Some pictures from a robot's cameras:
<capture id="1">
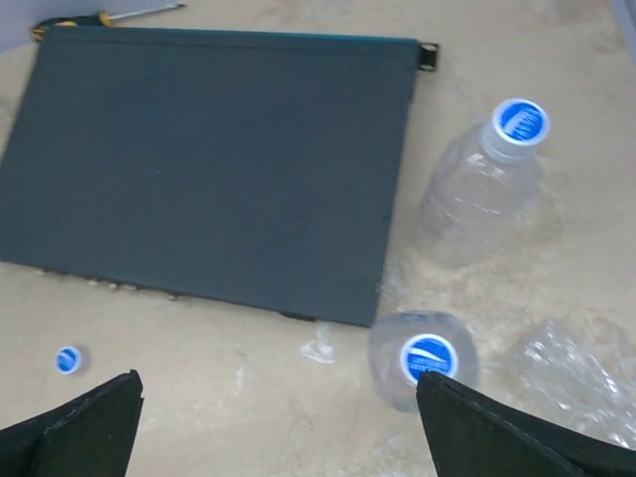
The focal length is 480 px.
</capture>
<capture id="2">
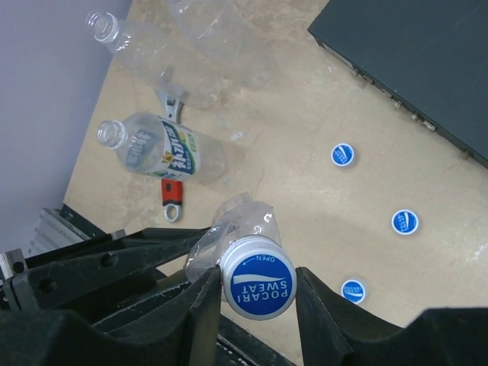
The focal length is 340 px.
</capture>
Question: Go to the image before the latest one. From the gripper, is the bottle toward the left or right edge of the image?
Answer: right

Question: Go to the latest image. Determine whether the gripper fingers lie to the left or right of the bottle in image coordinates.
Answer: right

